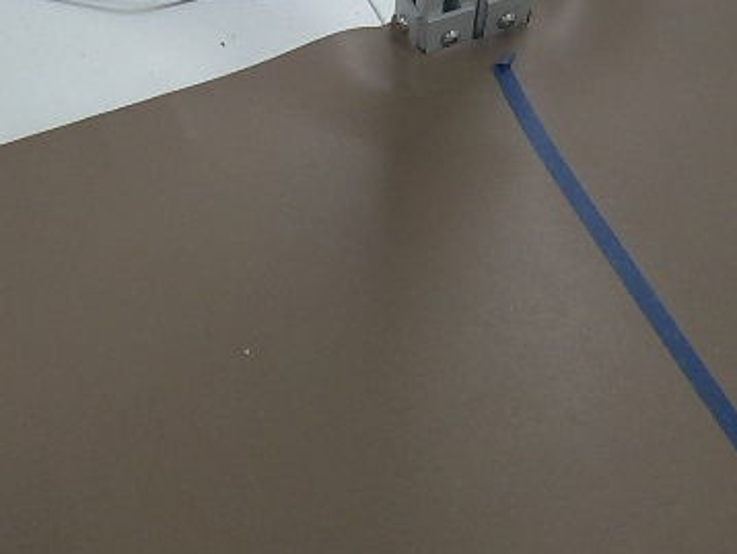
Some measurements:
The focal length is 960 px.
The point at <707, 68> is at a depth of 19.6 inches.
The range from the camera to the point at <239, 225> is 17.4 inches.
Relative to the camera, the point at <583, 254> sits at a depth of 17.3 inches.
Of the point at <552, 114> and the point at <95, 99>, the one sitting further away is the point at <95, 99>.
The camera sees the point at <254, 462> at a depth of 15.1 inches.
The depth at the point at <540, 320> is 16.6 inches.
